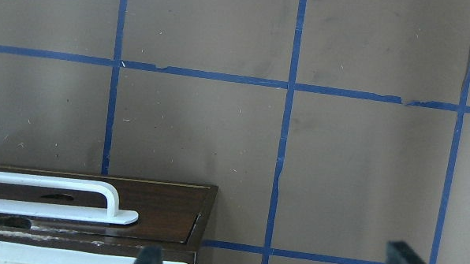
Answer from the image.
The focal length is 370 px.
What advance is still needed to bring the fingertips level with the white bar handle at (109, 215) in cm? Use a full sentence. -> Only counting the approach direction, the white bar handle at (109, 215) is forward of the fingertip plane by 18.5 cm.
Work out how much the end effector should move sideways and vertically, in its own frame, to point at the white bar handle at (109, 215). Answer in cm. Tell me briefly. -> Move the gripper 14.3 cm left and 5.5 cm down.
